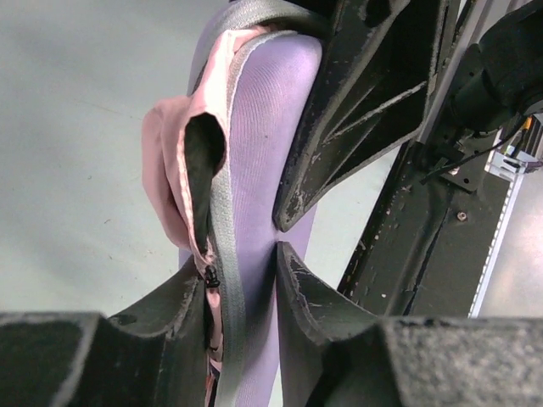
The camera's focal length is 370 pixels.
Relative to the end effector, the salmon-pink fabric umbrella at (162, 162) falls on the left.
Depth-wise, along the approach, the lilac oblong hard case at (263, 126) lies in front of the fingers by one centimetre.
